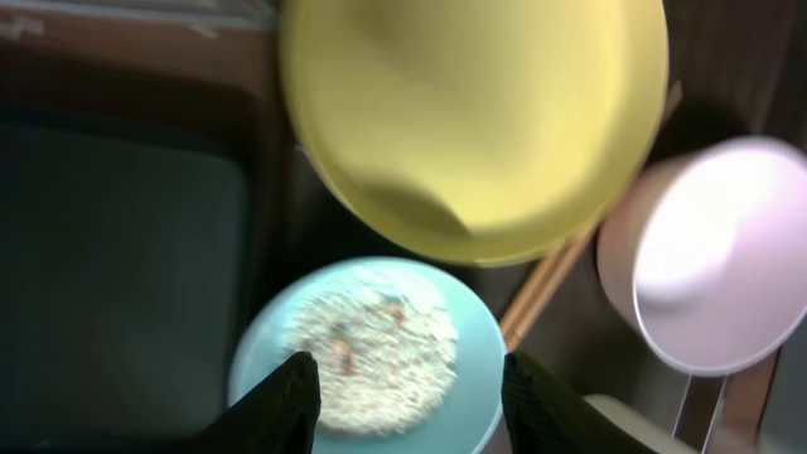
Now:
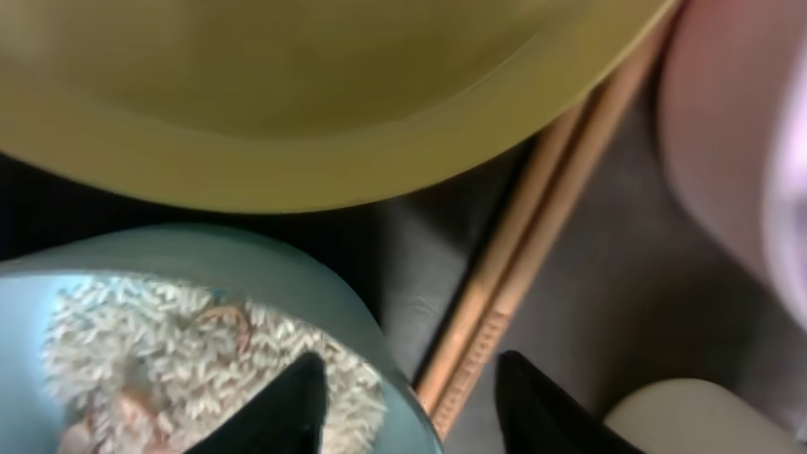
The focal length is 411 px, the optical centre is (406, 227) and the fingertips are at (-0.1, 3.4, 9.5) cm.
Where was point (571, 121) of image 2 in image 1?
[556, 254]
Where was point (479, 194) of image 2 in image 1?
[513, 276]
